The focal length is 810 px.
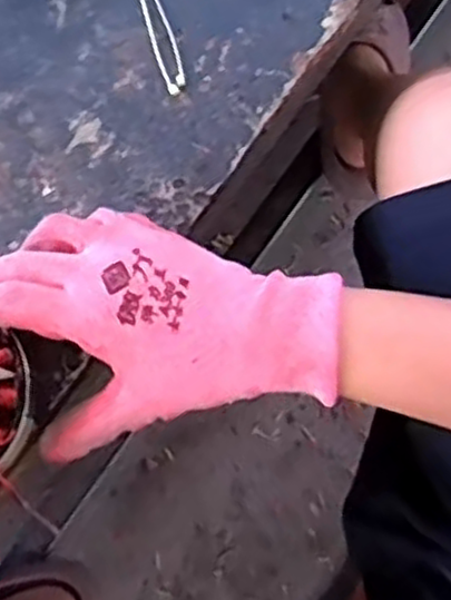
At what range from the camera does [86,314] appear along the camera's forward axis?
348 millimetres

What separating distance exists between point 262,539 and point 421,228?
1.951 ft

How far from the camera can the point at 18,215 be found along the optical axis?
1.379 feet

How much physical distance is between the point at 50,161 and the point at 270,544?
2.045ft

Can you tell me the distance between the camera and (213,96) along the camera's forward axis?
42.9 centimetres

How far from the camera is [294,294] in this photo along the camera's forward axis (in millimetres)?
355

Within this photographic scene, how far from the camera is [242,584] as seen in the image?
0.93 m

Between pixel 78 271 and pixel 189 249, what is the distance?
0.05 meters

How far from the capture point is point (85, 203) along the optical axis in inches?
16.46

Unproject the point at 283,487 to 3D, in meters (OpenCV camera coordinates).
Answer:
(0.063, 0.200, 0.945)

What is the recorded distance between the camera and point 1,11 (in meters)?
0.44

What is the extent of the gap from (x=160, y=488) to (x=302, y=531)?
161 mm

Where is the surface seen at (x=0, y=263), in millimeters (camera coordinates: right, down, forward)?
(-104, -18, 373)

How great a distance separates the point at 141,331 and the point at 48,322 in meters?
0.04

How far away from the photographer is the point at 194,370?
350mm

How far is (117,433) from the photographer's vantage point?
1.229 feet

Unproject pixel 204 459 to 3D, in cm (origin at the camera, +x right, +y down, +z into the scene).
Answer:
(-2.5, 17.3, 95.5)
